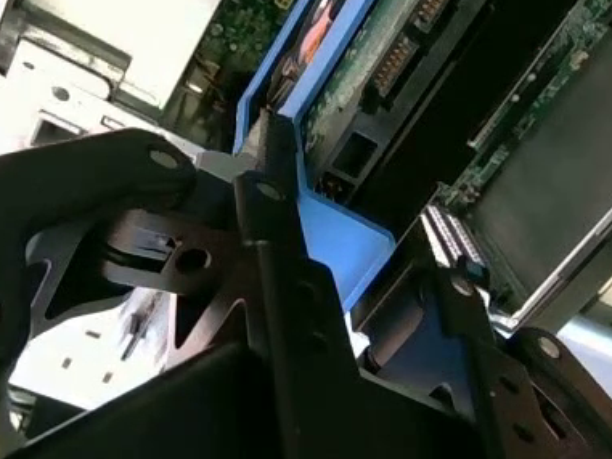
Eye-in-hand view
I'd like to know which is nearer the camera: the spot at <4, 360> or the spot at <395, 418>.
The spot at <4, 360>

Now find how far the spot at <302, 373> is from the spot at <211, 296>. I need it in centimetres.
3.6 centimetres

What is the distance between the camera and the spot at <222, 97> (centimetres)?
41.0 centimetres

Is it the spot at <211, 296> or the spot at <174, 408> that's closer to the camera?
The spot at <174, 408>

